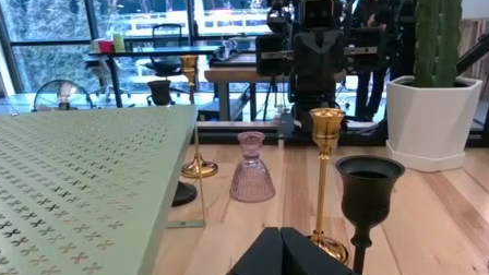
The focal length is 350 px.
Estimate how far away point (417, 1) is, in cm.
56.7
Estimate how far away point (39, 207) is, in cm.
20.4
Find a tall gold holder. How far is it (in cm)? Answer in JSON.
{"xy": [328, 117], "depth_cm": 33.3}
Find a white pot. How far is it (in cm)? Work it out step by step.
Pixel: (429, 111)
Edges: (432, 170), (434, 89)
Apparent size = √((434 − 432)² + (170 − 89)²) = 81 px
Physical size ≈ 13.9 cm
Distance from the camera = focal length × physical size / apparent size = 350 × 13.9 / 81 = 60.1 cm
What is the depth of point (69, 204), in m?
0.208
